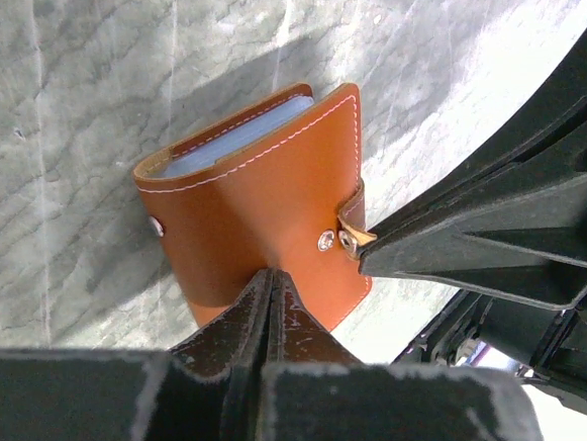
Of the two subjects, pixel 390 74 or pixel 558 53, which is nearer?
pixel 390 74

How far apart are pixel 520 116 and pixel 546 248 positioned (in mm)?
45

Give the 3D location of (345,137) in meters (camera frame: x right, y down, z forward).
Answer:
(0.017, -0.028, 0.147)

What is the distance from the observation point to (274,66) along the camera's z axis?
147 millimetres

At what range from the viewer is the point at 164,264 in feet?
0.479

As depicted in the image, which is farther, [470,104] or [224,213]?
[470,104]

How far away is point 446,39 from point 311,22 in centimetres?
9.6

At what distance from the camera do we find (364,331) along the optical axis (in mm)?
277

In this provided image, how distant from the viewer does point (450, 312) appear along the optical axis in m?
0.383

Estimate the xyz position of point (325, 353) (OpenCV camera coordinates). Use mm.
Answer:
(6, 24, 79)

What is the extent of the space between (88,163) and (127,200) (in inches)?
0.65

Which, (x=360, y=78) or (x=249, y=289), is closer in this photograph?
(x=249, y=289)

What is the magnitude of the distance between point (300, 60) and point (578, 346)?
1.120ft

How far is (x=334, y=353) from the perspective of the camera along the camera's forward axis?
80 mm

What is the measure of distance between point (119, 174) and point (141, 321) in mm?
54

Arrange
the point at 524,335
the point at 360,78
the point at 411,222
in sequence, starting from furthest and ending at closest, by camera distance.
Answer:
1. the point at 524,335
2. the point at 360,78
3. the point at 411,222

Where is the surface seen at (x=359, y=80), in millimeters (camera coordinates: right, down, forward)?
(27, -57, 180)

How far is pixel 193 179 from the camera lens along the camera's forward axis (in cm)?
11.7

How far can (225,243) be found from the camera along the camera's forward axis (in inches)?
5.18

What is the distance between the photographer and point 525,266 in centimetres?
16.5

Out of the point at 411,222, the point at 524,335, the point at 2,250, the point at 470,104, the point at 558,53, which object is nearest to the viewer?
the point at 2,250

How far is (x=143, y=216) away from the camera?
13.4 cm

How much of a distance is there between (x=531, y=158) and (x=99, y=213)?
13.1 centimetres
